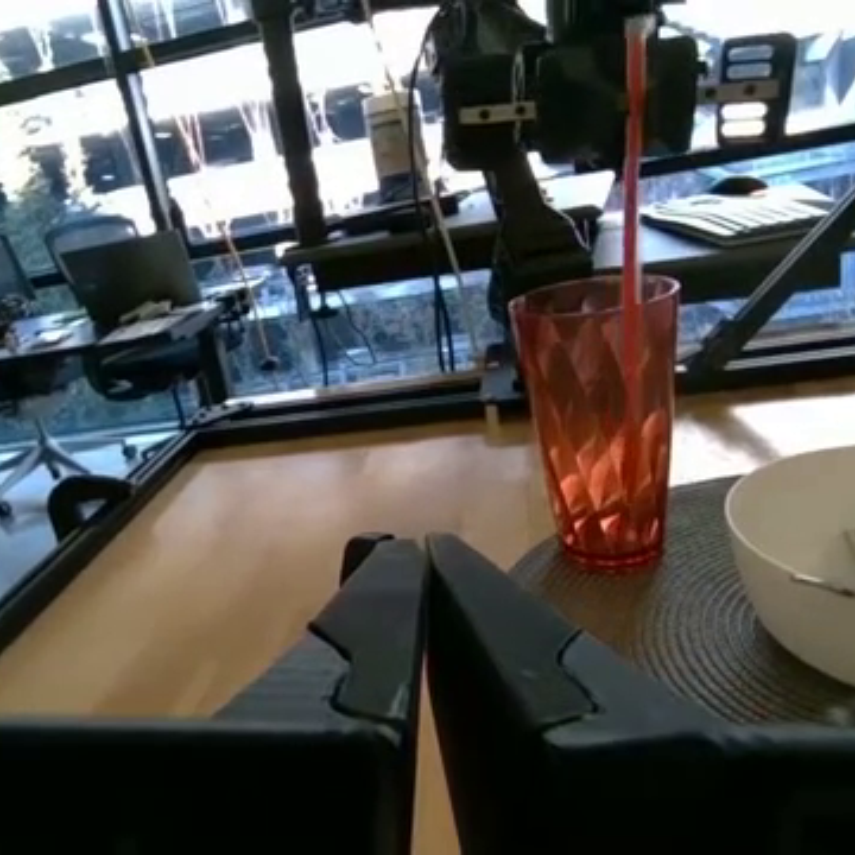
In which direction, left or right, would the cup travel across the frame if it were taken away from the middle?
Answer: Right
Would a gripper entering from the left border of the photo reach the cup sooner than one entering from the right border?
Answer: No
